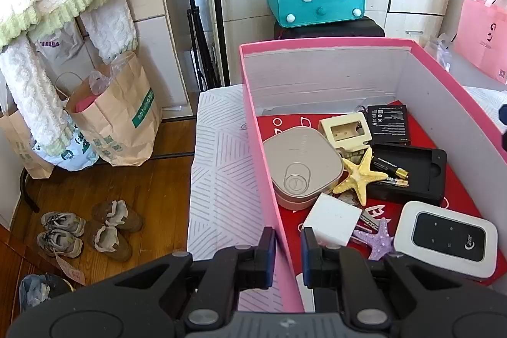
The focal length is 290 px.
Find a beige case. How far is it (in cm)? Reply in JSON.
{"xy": [301, 165], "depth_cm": 27.3}
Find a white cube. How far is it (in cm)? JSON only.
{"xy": [334, 220], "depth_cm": 24.2}
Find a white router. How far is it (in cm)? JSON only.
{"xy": [445, 239], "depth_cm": 21.6}
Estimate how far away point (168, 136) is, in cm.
124.4
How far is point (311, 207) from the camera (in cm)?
26.8
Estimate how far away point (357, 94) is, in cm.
34.7
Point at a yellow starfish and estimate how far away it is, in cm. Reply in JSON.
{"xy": [357, 173], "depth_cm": 26.7}
